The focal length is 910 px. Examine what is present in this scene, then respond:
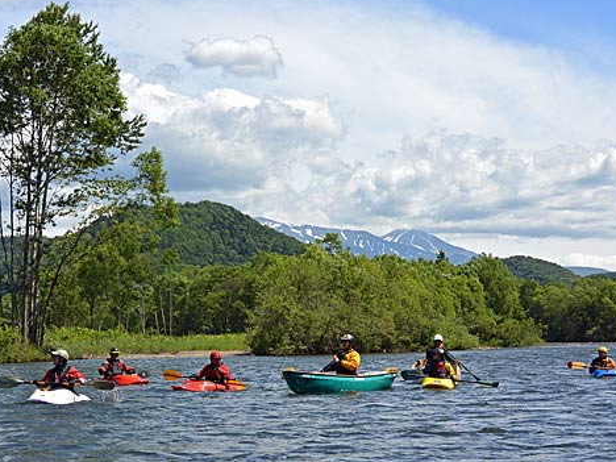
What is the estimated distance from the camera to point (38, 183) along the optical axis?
48.5 meters

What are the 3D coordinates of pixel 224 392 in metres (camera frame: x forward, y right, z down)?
(30.42, -2.76, 5.36)

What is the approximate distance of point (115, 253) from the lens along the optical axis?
202 ft

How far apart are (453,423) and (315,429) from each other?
11.1 ft

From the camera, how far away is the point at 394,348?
7215 centimetres

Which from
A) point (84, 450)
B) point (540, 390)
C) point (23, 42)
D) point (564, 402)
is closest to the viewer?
point (84, 450)

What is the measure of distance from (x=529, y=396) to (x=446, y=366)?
11.1 feet

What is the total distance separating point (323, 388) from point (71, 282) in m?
39.1

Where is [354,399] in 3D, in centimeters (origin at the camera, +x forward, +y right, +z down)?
(2744, 141, 506)

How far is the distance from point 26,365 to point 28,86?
551 inches

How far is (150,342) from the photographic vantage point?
65.9 meters

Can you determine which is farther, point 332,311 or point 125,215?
point 332,311

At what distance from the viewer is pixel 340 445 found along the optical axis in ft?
57.7

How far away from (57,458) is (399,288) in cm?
6276

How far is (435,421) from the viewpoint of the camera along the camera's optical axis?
70.3 ft

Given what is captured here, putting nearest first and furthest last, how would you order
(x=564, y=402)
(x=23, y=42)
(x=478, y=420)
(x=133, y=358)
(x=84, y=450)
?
(x=84, y=450) → (x=478, y=420) → (x=564, y=402) → (x=23, y=42) → (x=133, y=358)

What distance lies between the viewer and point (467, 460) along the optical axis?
51.5ft

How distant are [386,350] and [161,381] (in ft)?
125

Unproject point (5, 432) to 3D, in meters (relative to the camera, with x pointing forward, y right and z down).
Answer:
(19.80, -6.43, 4.29)

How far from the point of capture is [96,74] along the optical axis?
48.1 meters

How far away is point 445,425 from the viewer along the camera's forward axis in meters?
20.6

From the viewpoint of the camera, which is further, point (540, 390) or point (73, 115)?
point (73, 115)

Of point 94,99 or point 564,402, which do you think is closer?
point 564,402
